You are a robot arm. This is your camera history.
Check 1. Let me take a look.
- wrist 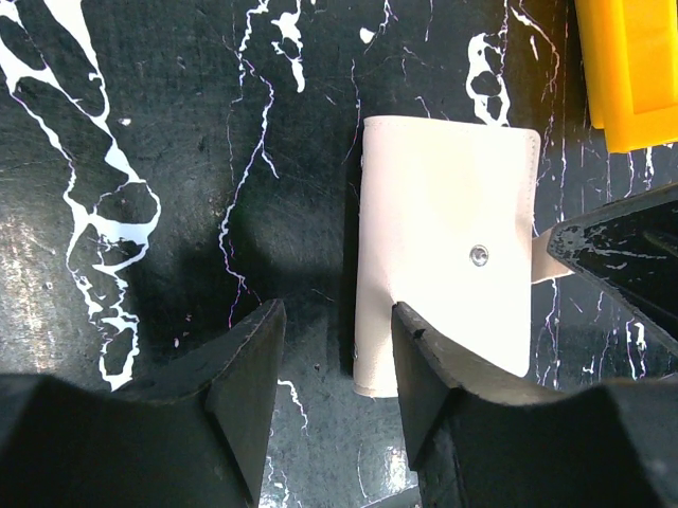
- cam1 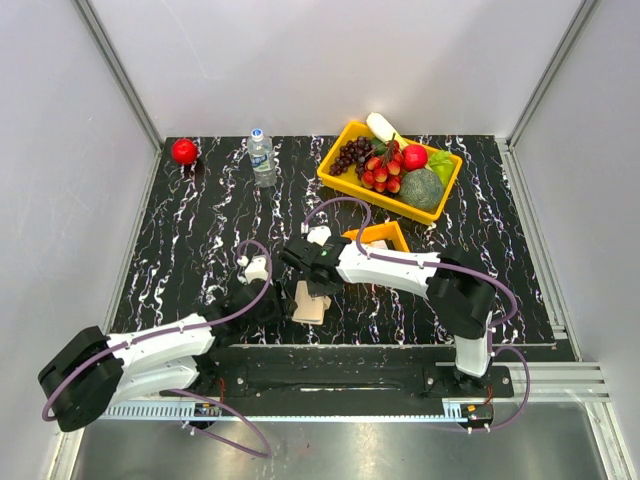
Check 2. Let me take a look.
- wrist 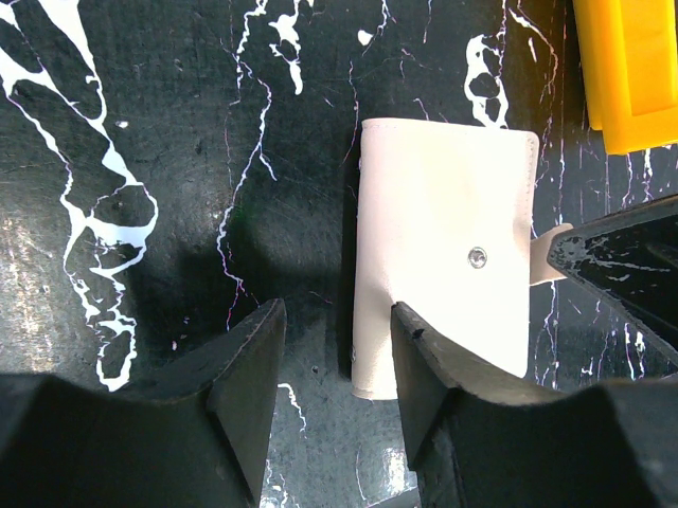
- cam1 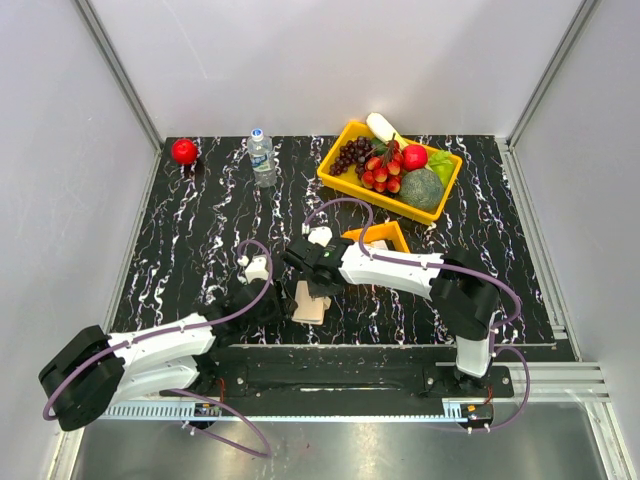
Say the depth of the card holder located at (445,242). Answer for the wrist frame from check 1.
15.8 cm
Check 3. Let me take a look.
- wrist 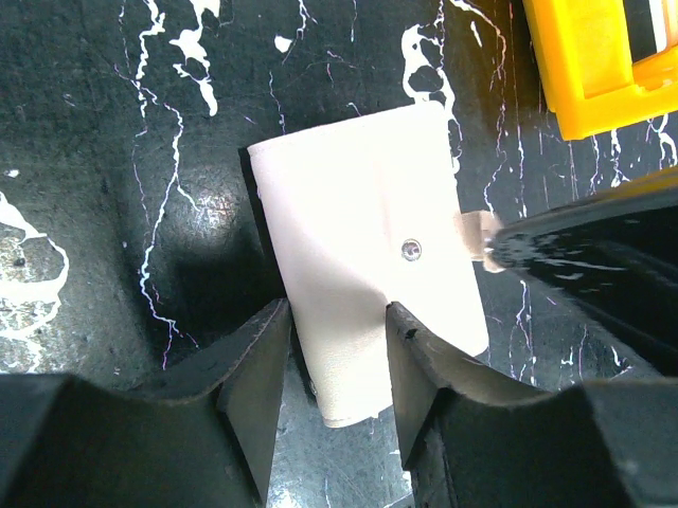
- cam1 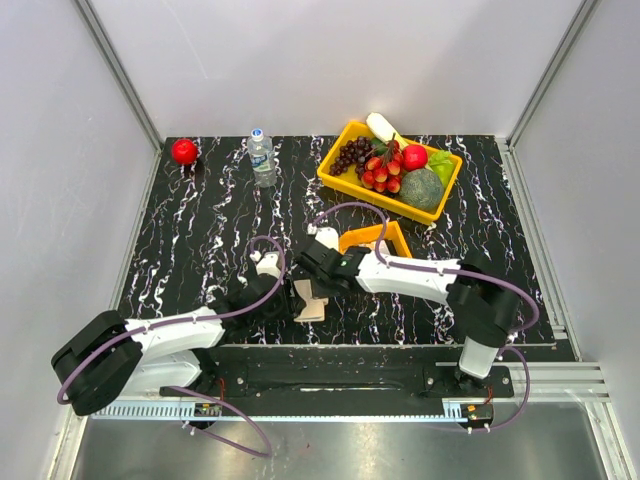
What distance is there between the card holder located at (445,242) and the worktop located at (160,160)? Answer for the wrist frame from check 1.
10.4 cm
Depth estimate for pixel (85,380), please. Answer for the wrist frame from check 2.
12.8 cm
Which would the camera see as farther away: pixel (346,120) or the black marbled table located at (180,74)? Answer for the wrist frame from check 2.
pixel (346,120)
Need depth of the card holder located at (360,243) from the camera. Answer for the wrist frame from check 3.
14.5 cm
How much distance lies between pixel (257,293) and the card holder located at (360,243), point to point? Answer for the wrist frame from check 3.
4.1 cm
